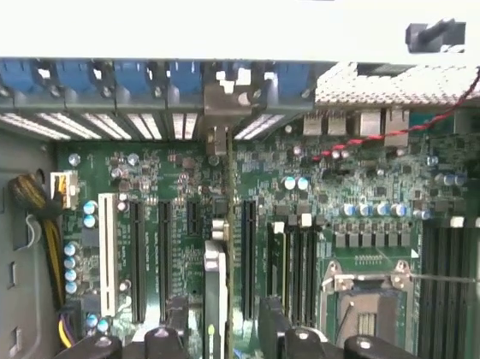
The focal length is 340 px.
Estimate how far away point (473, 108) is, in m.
0.224
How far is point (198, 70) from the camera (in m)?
0.124
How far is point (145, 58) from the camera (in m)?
0.098
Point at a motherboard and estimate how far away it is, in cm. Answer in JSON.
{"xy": [317, 222], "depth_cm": 23.7}
